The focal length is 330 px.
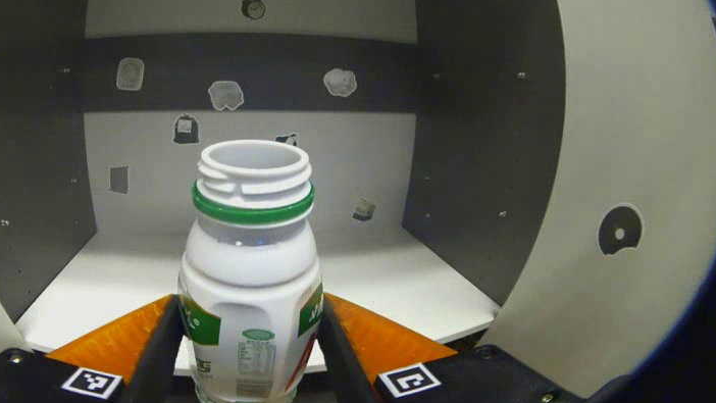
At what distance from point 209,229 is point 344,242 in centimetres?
41.4

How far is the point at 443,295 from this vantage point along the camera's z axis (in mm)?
370

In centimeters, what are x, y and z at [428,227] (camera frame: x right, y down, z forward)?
(10.8, 4.6, 49.2)

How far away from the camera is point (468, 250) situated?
0.398 meters

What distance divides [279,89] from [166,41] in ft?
0.559

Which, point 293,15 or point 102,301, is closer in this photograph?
point 102,301

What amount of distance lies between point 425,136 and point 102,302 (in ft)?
1.581

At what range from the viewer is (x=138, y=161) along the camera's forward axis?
36.9cm

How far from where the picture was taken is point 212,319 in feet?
0.320

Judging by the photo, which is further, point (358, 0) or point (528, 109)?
point (358, 0)

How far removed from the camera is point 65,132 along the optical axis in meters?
0.271

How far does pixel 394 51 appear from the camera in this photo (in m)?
0.444

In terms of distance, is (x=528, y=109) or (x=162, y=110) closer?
(x=528, y=109)

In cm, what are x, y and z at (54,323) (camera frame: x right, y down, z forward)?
(-25.8, 15.5, 19.0)

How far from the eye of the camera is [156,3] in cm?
29.1

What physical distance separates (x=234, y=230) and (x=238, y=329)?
4.1 cm

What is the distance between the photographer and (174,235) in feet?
1.430
